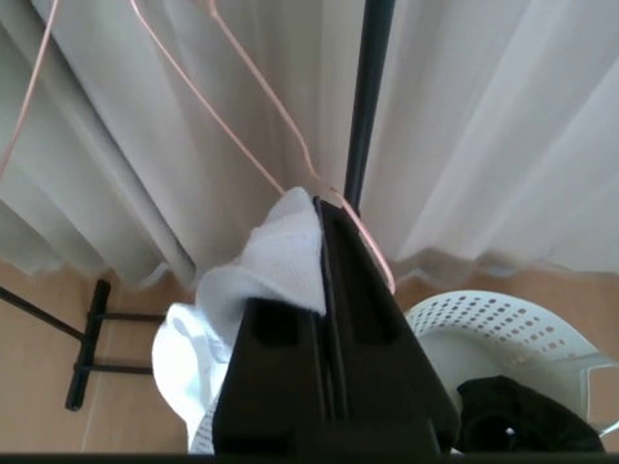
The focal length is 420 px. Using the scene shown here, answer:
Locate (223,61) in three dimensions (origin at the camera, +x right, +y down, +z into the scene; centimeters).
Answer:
(-13.6, -27.0, 65.3)

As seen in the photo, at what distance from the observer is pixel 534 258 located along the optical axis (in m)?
1.311

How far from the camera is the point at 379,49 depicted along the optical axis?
0.317m

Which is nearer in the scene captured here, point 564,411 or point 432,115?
point 432,115

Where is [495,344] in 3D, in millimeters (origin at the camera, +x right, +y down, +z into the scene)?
(528, 322, 1234)

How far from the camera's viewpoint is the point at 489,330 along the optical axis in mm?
1212

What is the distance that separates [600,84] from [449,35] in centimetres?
26.7

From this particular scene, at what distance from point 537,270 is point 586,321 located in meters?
0.203

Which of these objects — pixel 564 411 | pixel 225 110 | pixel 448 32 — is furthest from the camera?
pixel 564 411

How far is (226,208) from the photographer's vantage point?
103.3cm

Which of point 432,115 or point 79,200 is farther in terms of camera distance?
point 79,200

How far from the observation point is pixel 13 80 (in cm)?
67.6

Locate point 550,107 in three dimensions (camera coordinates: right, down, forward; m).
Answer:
(0.398, -0.207, 0.725)

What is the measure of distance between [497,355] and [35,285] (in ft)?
4.986

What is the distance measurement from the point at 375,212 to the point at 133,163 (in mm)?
596

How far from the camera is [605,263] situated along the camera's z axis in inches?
51.79

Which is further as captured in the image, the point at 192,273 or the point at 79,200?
the point at 192,273

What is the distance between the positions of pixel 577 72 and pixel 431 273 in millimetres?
858

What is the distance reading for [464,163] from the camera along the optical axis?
88.1cm

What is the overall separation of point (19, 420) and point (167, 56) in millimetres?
1199

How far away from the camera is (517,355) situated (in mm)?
1188

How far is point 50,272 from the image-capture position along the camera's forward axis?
142.7cm

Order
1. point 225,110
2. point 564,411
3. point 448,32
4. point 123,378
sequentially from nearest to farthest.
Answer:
point 448,32 < point 225,110 < point 564,411 < point 123,378
